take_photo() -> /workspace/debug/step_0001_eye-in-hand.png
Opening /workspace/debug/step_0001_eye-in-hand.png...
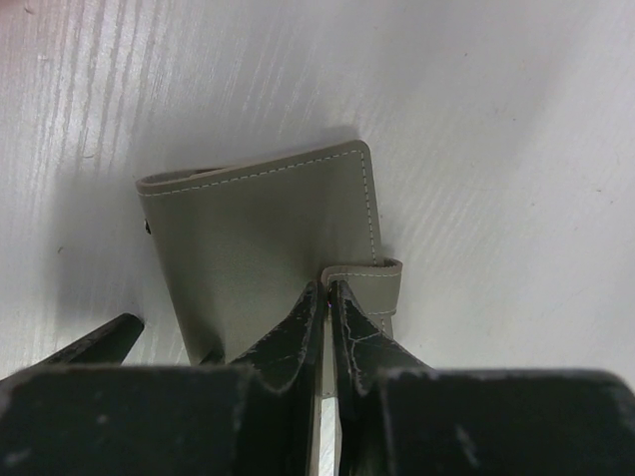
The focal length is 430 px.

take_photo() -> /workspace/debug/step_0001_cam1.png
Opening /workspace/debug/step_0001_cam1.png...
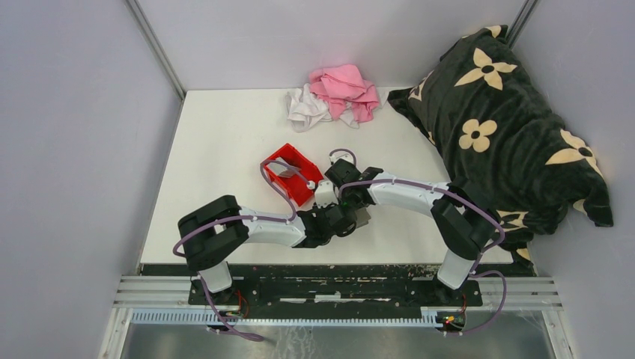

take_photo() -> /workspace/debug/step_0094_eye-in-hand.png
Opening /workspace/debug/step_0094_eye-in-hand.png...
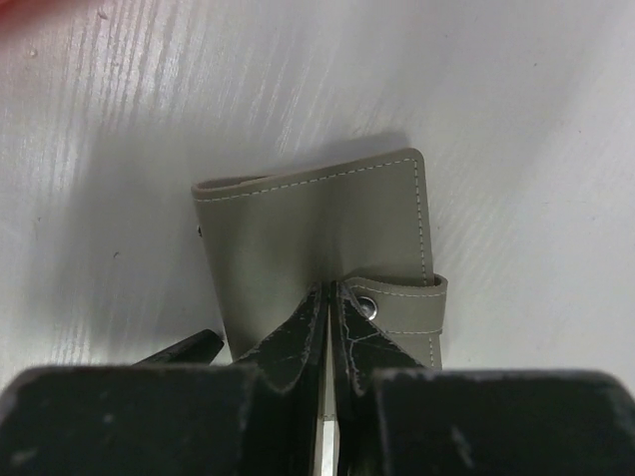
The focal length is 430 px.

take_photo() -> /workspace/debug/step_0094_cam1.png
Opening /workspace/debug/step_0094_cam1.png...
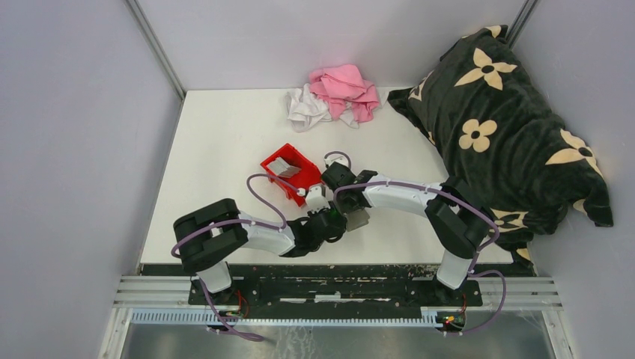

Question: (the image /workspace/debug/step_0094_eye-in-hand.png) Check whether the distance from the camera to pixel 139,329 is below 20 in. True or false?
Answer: True.

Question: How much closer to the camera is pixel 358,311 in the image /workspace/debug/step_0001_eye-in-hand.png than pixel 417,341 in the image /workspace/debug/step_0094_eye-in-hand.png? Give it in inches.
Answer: 2.3 in.

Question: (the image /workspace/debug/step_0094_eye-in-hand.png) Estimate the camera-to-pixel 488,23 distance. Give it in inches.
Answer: 5.2 in.

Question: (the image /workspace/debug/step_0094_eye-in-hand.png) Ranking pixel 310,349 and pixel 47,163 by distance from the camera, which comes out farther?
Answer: Pixel 47,163.

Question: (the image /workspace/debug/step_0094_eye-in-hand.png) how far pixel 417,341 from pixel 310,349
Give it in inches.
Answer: 3.7 in.

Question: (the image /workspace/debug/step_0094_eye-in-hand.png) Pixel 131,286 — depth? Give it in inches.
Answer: 6.3 in.

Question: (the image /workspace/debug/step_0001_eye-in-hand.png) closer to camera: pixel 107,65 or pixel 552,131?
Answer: Pixel 107,65.

